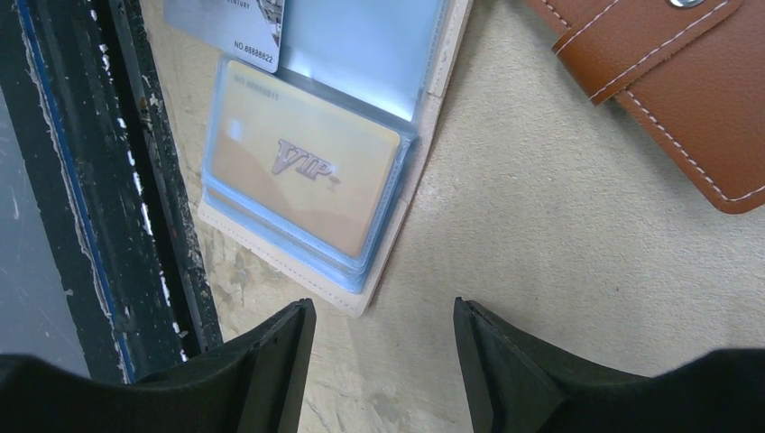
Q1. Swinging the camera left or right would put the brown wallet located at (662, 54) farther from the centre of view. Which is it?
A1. Left.

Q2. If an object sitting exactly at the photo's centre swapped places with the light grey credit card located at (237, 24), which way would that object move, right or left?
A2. Left.

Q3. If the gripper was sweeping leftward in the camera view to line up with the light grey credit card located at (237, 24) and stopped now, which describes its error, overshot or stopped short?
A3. Stopped short.

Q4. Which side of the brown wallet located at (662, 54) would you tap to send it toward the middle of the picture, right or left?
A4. Right.

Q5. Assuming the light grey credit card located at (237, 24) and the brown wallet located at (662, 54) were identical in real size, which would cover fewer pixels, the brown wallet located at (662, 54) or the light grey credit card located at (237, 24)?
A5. The light grey credit card.

